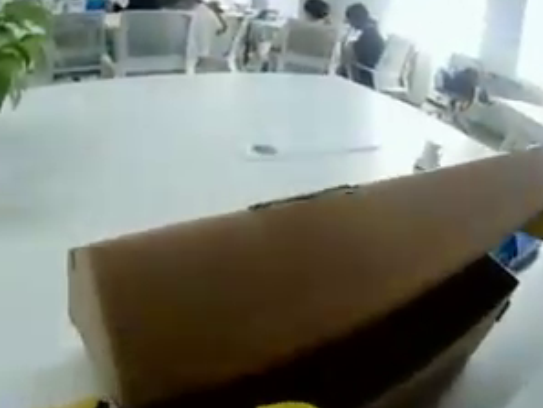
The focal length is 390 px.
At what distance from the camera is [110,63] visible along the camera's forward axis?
210.9cm

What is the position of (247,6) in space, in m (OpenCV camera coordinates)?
(-0.136, -2.068, 3.724)

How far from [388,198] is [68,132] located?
0.599 meters

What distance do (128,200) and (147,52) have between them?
194.8 centimetres

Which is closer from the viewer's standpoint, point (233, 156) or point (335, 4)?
point (233, 156)

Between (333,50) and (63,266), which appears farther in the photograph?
(333,50)

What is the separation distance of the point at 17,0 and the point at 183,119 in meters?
0.381

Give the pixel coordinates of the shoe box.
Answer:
[295, 330]

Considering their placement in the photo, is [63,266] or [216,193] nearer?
[63,266]

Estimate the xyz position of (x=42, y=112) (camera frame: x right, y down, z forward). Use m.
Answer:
(-0.458, -0.200, 0.685)

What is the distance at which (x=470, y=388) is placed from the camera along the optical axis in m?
0.275

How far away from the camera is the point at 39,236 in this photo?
34.7 centimetres

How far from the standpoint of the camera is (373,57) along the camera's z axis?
323.1 cm

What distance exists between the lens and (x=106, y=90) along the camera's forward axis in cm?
85.7

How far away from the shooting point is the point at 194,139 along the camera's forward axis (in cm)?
62.9

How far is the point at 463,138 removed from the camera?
0.968m

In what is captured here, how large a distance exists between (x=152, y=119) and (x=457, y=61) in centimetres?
491.2

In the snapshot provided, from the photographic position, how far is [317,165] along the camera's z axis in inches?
23.95
